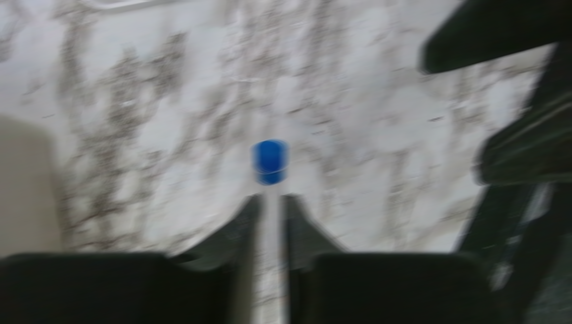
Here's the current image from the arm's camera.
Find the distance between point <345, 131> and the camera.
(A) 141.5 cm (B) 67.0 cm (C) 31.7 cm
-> C
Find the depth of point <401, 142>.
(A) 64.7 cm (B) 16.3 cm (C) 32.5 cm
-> C
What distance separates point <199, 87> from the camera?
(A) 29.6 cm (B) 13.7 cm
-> A
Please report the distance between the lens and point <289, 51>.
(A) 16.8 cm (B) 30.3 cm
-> B
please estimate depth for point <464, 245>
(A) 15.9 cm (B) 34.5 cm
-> B
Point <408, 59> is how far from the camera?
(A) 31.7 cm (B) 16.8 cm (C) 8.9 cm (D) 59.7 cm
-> A
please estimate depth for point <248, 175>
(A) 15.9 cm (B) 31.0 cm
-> B
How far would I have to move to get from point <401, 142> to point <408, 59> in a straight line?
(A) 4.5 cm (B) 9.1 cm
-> B
